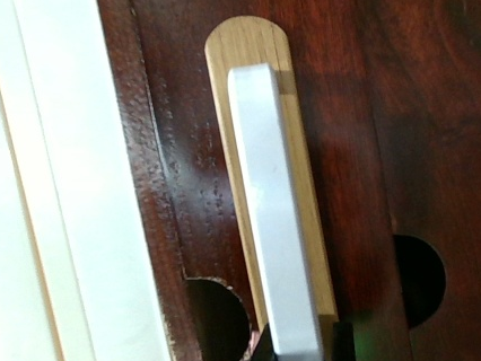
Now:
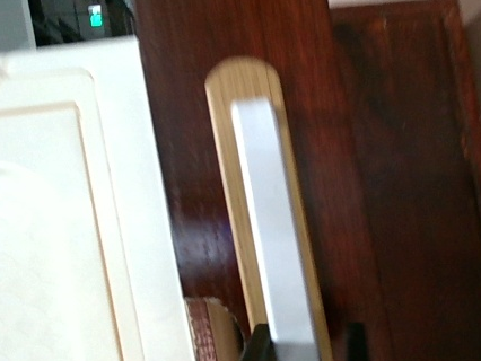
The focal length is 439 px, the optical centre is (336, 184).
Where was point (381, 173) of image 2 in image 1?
[463, 124]
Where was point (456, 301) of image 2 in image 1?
out of view
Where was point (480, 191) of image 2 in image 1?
out of view
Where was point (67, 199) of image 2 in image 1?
out of view
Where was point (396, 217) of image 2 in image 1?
out of view
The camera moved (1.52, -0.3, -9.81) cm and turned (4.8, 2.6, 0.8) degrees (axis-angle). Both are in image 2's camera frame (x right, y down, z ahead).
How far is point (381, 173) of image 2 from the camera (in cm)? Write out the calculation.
Same point in image 1: (463, 124)
Lens distortion: small
With the camera's turn undone = (463, 124) rotated by (-4.8, -2.6, -0.8) degrees = (440, 160)
Shift in x = 440 - 381 = 59 px
Pixels from centre = 440 - 336 = 104 px
Depth = (focal length · move right - pixels from centre · move ahead) / shift = (439 · 1.52 - 104 · (-9.81)) / 59 = (667.28 - (-1020.24)) / 59 = 1687.52 / 59 = 28.6 cm
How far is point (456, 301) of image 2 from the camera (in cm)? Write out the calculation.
Same point in image 1: out of view, so can't triangulate
Depth by eye ≈ 29.0 cm
